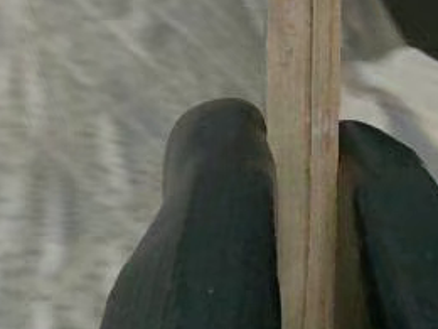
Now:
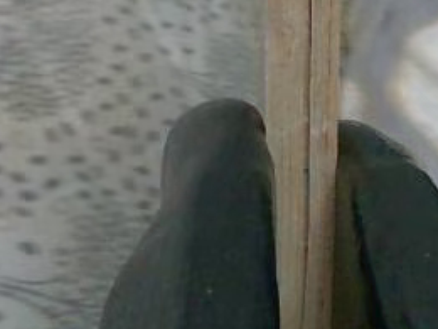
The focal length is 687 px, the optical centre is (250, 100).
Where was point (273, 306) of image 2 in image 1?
on the gripper
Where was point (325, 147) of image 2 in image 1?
on the gripper
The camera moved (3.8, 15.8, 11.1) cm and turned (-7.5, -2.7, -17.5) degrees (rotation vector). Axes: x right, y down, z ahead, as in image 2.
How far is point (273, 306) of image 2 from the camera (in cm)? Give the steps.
Match in image 1: it moves with the camera, so can't triangulate
Depth ≈ 6.2 cm
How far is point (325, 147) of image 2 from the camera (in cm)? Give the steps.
Match in image 1: it moves with the camera, so can't triangulate
Depth ≈ 8.9 cm
